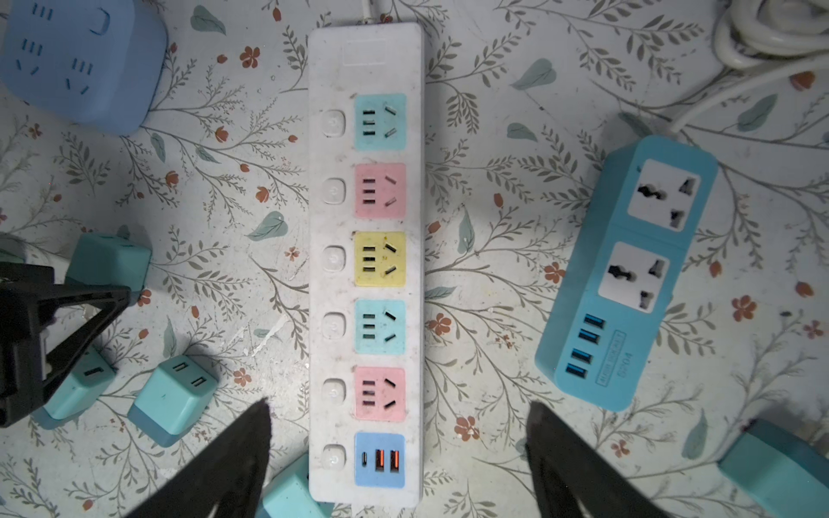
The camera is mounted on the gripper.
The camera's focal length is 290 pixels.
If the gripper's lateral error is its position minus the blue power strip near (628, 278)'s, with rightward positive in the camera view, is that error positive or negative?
Negative.
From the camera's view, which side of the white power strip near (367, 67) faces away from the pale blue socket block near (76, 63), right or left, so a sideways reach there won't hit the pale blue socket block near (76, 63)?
Right.
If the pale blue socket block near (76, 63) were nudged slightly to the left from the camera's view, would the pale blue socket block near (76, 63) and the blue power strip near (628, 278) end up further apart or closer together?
Further apart.
